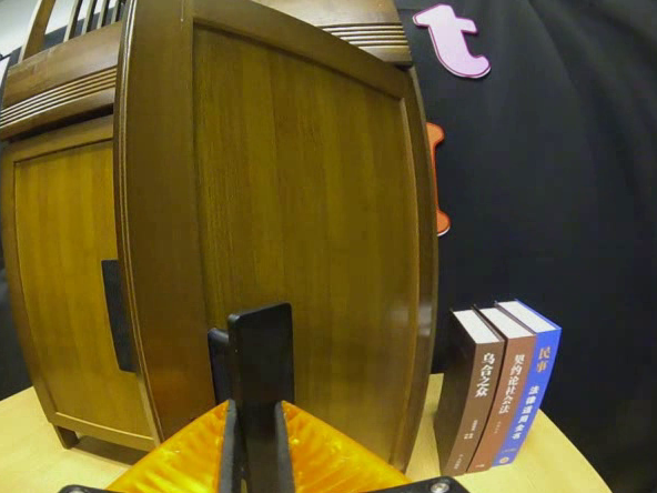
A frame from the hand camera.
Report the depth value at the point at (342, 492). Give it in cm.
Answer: 7.6
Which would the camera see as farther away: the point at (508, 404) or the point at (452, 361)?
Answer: point at (452, 361)
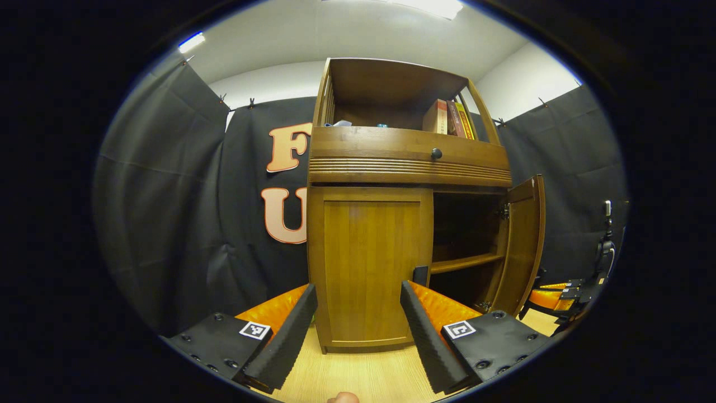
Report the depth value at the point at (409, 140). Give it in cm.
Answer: 39.0
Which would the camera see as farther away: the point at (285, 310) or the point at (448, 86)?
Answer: point at (448, 86)
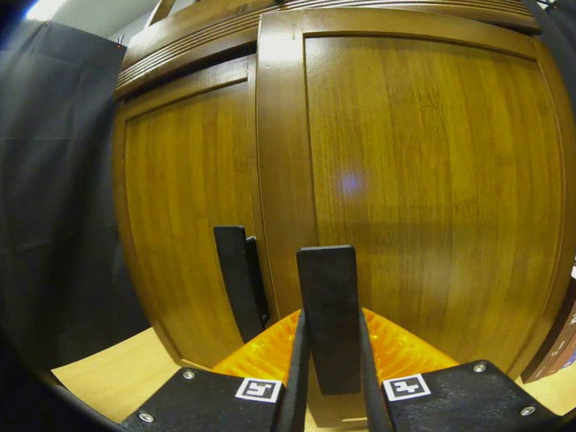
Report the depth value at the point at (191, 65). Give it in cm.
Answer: 23.3
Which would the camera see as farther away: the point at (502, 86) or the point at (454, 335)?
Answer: point at (454, 335)
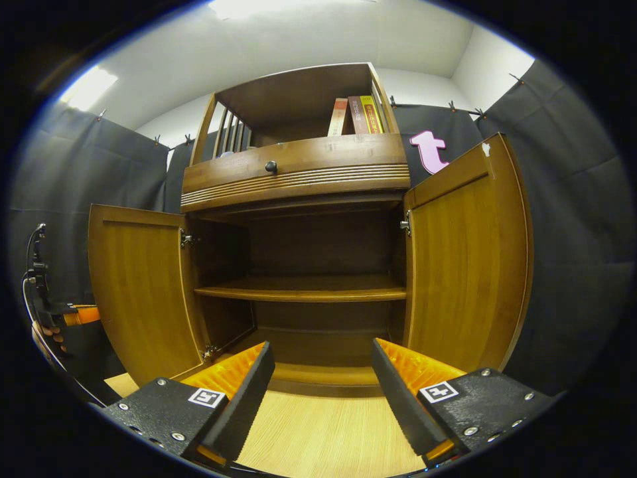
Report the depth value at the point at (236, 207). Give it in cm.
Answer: 45.8
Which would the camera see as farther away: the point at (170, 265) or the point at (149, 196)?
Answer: point at (149, 196)
